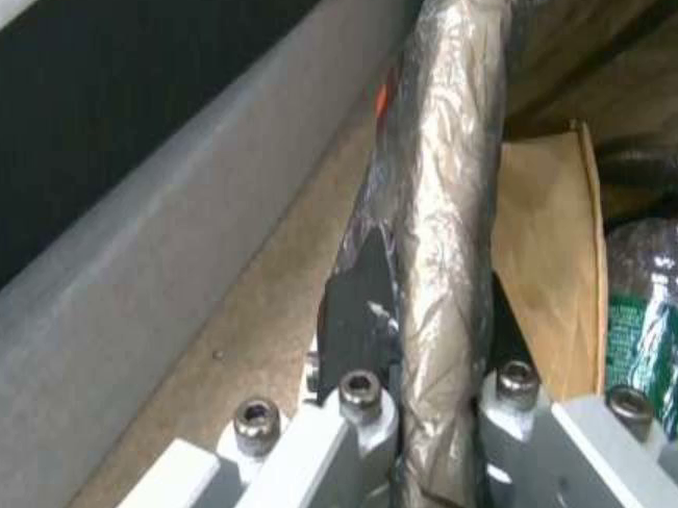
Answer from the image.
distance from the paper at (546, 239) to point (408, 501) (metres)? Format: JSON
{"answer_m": 0.178}

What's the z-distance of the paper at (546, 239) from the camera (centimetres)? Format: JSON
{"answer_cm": 24.2}

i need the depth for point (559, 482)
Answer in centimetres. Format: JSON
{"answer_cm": 8.1}

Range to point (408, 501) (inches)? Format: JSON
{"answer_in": 3.6}

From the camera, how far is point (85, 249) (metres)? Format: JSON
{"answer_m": 0.372}

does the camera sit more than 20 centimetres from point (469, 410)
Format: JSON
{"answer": false}

